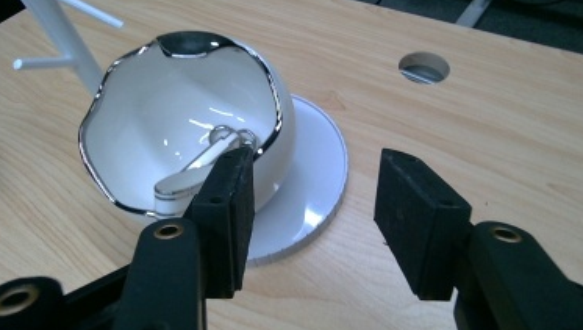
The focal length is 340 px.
Prompt: Let me check the distance from the point at 246,86 to the white bowl at 185,125. Tell me briefly.
Response: Around 6.4 cm, point to point.

Prompt: Figure out the depth difference between the point at 579,107 and the closer point at 141,64
Tell me briefly.
Response: 7.6 cm.

Prompt: quick check: the white bowl at 185,125 or the point at 310,75 closer to cam? Tell me briefly.
Response: Looks like the white bowl at 185,125.

Prompt: I need the actual distance from the point at 522,85 to the point at 579,107, not the on-screen one. Tell me briefly.
Response: It comes to 4.8 cm.

Prompt: What is the Euclidean distance between the point at 166,91 and the point at 310,75? Tell me briefly.
Response: 15.6 cm

Prompt: Work out how far the point at 246,86 is from the camera's viewpoint. Tell me briefly.
Response: Roughly 23.9 cm from the viewpoint.

